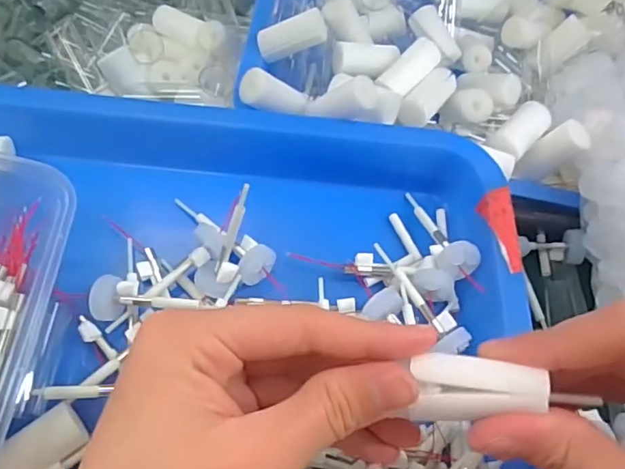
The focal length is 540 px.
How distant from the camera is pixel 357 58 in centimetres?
33.5

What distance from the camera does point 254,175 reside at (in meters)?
0.321

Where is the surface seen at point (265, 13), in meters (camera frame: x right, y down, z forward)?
(-0.030, -0.144, 0.354)

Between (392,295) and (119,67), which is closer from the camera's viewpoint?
(392,295)

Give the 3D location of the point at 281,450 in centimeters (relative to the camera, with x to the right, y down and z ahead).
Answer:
(-0.9, 5.9, 14.9)

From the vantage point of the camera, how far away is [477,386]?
163mm

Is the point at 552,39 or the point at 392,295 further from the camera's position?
the point at 552,39

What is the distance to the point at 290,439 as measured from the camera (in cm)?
15.1

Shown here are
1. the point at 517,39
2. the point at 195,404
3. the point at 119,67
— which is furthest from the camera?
the point at 517,39

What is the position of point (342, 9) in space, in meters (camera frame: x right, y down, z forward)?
(0.019, -0.138, 0.334)

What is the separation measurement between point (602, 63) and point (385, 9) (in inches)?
5.95

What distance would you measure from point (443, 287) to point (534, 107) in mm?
133

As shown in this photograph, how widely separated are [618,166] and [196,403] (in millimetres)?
254

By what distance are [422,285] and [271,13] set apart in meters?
0.204

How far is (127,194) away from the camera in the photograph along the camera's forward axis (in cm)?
31.6

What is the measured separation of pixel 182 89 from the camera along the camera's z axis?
0.341 meters

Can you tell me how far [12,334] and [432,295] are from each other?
187 mm

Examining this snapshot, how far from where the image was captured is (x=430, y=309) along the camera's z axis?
0.269 m

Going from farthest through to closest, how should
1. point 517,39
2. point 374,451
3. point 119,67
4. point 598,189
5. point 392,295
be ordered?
1. point 517,39
2. point 119,67
3. point 598,189
4. point 392,295
5. point 374,451

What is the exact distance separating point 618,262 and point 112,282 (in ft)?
0.820

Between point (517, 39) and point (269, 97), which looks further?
point (517, 39)

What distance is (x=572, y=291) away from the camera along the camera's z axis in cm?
30.3

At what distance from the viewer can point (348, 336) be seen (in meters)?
0.163
